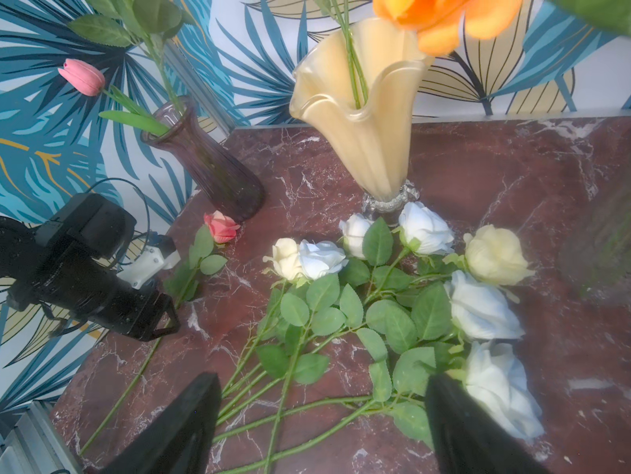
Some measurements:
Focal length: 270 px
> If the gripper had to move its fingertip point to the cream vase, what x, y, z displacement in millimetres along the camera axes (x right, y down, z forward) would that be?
48, -143, 174
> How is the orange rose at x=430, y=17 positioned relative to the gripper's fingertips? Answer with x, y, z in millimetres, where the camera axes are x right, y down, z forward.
36, -117, -7
